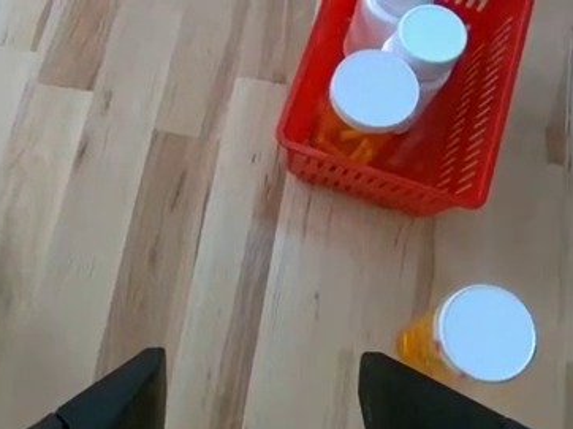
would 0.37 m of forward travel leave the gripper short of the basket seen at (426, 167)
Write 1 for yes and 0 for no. 0
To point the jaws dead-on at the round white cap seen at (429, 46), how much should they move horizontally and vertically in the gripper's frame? Right: 0.095 m, then up: 0.083 m
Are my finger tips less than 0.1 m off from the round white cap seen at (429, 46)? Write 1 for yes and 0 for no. 0
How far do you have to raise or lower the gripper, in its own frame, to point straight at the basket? Up: 0.018 m
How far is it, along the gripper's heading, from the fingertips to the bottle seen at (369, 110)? 0.175 m
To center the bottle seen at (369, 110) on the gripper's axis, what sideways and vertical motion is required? Right: 0.062 m, then up: 0.053 m
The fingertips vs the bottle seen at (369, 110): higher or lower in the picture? Lower
